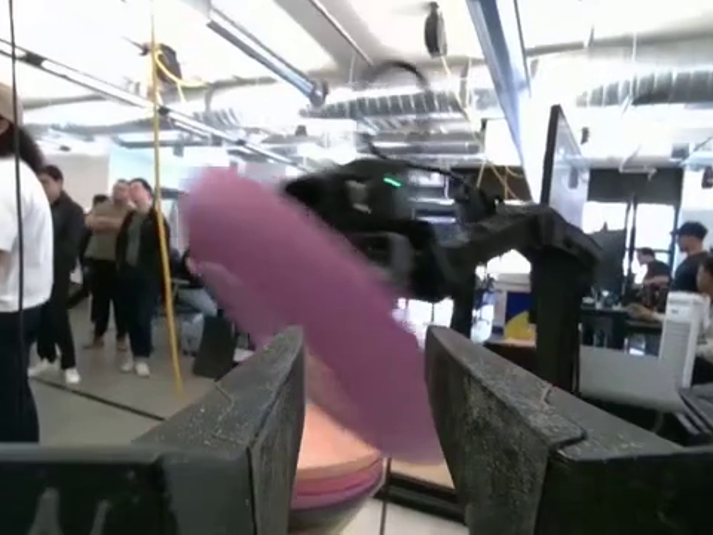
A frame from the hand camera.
### Which of the point at x=520, y=225 or the point at x=170, y=409 is the shorter distance from the camera?
Going with the point at x=520, y=225.

### Let me know whether the point at x=410, y=232 is farther from the camera than 0.2 m. Answer yes or no.
Yes.

### The point at x=170, y=409 to the point at x=679, y=46, how far? Round it.
Approximately 4.5 m.

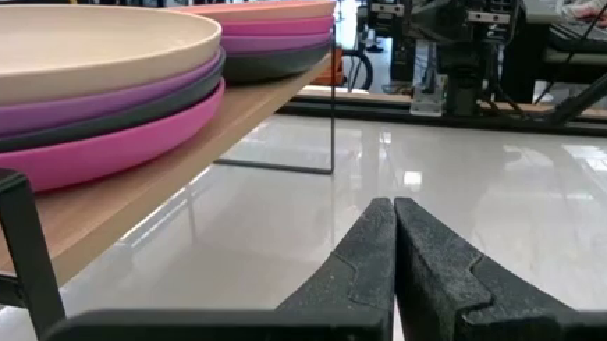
### Which of the point at x=201, y=284 or the point at x=183, y=226 is the shorter distance from the camera?
Going with the point at x=201, y=284.

### Let me know whether the point at x=301, y=117 is farther from the camera than 1.4 m. Answer yes or no.
No.

### The point at x=458, y=279 to the point at x=183, y=226, how far? Round it.
Approximately 0.4 m.

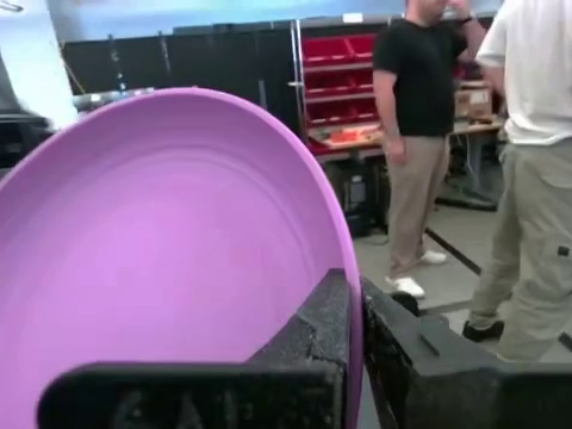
### Which of the point at x=191, y=356 or the point at x=355, y=134 is the shorter distance from the camera?
Going with the point at x=191, y=356.

### Let me know whether the point at x=224, y=201 is farther from the camera than 0.071 m. Answer yes or no.
Yes.

### The point at x=217, y=75 to the point at x=191, y=356, how far? Round it.
Approximately 3.6 m.

